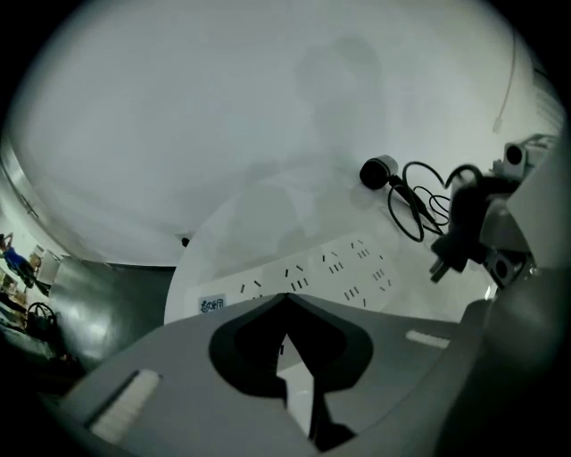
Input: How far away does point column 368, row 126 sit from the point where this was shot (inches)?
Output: About 11.2 in
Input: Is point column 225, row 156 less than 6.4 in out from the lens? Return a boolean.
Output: False
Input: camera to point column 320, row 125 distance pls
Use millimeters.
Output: About 287 mm
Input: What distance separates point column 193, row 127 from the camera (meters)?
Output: About 0.251 m
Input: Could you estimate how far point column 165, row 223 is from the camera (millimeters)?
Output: About 465 mm
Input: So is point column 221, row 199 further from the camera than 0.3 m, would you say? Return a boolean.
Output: True
